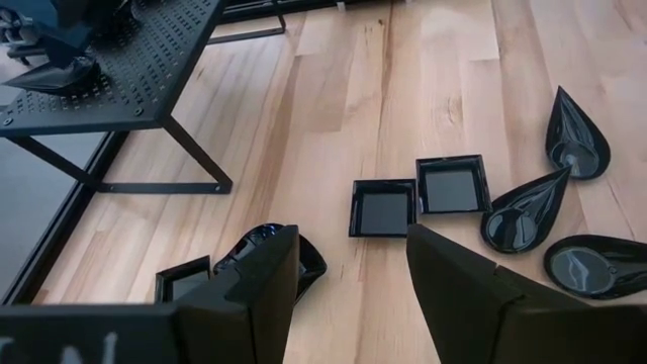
Does the end effector need a leftward or rightward shift to align with the dark wedge-shaped teardrop plate at [518, 225]?
1. left
2. right
Answer: 2.
Does the end effector need a leftward or rightward shift to align with the square plate at [382, 208]?
1. left
2. right
Answer: 2.
Would the hand remain short of the square plate at [382, 208] following a 30 centimetres forward move along its axis?
1. Yes
2. No
Answer: 2.
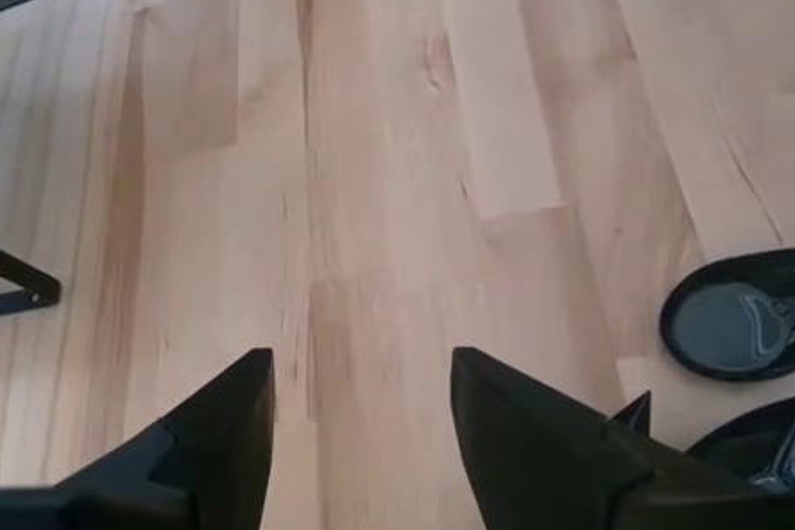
Does the end effector need a leftward or rightward shift to align with the glossy black teardrop plate at [765, 307]?
1. right
2. left
Answer: 1.
Would the hand remain short of the glossy black teardrop plate at [765, 307] following a 6 centimetres forward move along its axis?
1. No
2. Yes
Answer: 2.
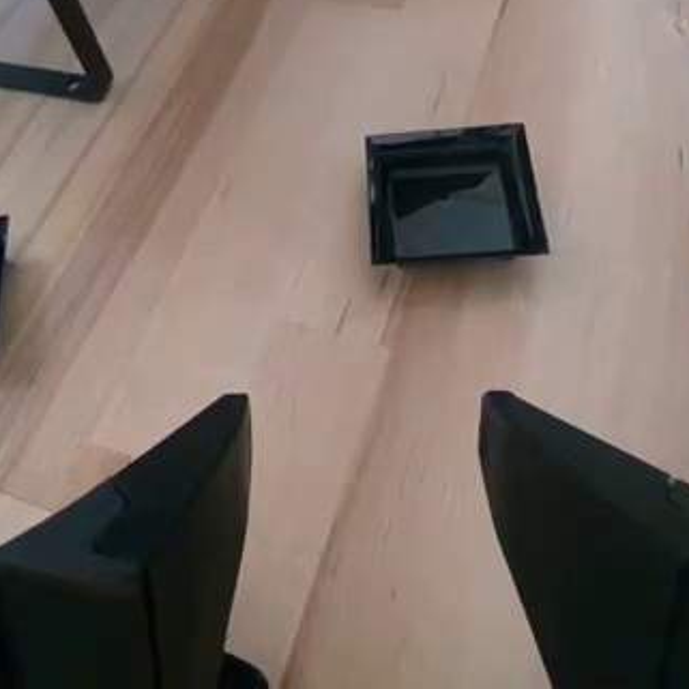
Does the end effector need a leftward or rightward shift to align with the square plate at [453, 183]?
1. right
2. left
Answer: 1.
Would the hand remain short of the square plate at [453, 183] following a 10 centimetres forward move along its axis?
1. No
2. Yes
Answer: 2.
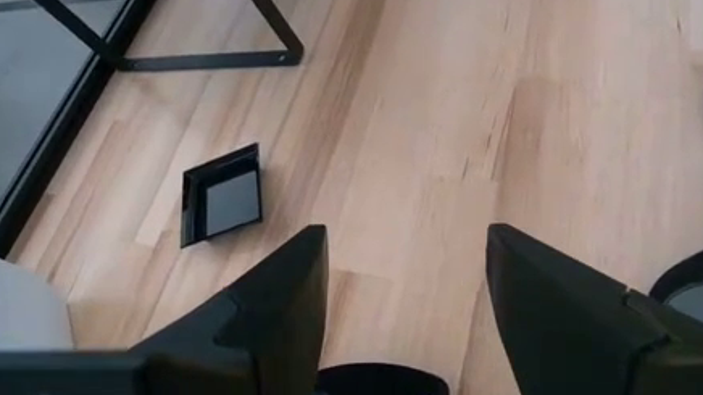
Does the end effector need a leftward or rightward shift to align with the small square plate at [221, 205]?
1. right
2. left
Answer: 2.
